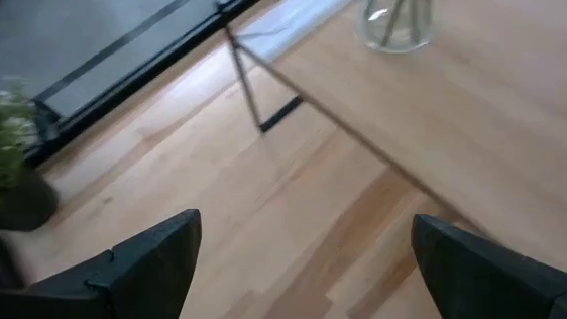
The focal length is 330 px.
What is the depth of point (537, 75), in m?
0.222
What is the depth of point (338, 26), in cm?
26.3
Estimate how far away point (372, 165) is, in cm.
36.7
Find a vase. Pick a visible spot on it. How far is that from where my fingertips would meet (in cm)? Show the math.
Where the fingertips would meet: at (311, 229), depth ≈ 11.0 cm
Vase: at (394, 28), depth ≈ 24.0 cm
Ahead = object depth − fingertip depth = 24.0 − 11.0 = 13.0 cm
Right of the fingertips ≈ 7.4 cm
Down from the fingertips ≈ -12.5 cm
Total distance = √(ahead² + right² + down²) = √(13.0² + 7.4² + (-12.5)²) = 19.5 cm
